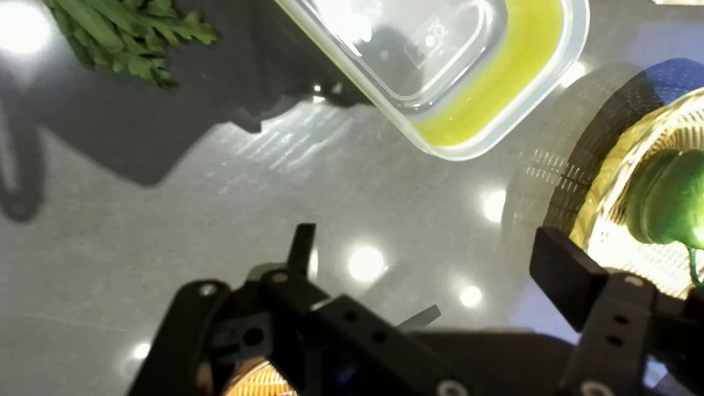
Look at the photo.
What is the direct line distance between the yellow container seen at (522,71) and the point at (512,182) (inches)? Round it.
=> Best guess: 5 in.
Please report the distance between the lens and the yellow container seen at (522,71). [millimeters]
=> 242 mm, roughly.
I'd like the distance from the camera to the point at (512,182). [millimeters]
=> The camera is 338 mm from the point at (512,182).
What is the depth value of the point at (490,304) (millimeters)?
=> Close to 397 mm.
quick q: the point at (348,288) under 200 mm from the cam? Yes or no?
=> No
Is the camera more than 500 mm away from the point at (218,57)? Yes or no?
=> No
